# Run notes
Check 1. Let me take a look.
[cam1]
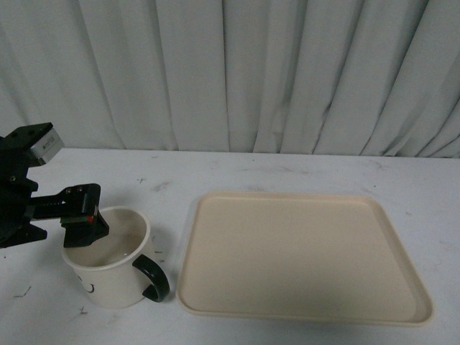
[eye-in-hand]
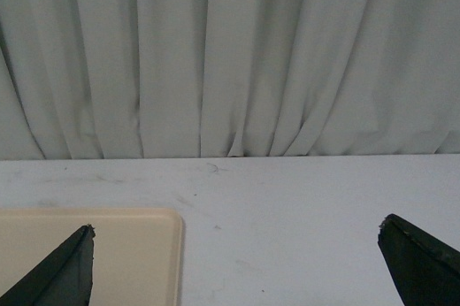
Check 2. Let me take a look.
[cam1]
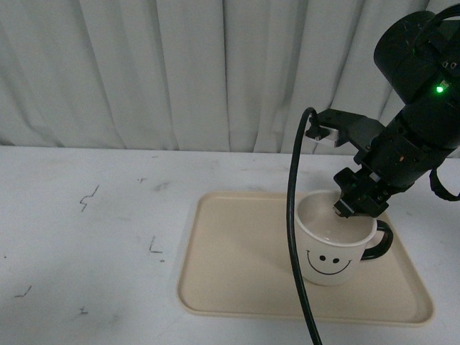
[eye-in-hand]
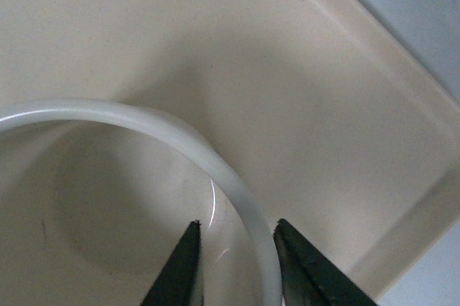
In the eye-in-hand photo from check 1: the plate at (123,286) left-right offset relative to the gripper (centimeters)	left by 8.8
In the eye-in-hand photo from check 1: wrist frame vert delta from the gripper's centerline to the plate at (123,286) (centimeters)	down by 26.3
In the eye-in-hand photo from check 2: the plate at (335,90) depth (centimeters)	16.4
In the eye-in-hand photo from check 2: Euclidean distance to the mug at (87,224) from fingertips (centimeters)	8.1
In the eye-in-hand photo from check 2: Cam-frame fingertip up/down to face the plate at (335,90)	up
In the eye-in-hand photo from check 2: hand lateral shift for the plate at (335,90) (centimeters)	right by 5.8
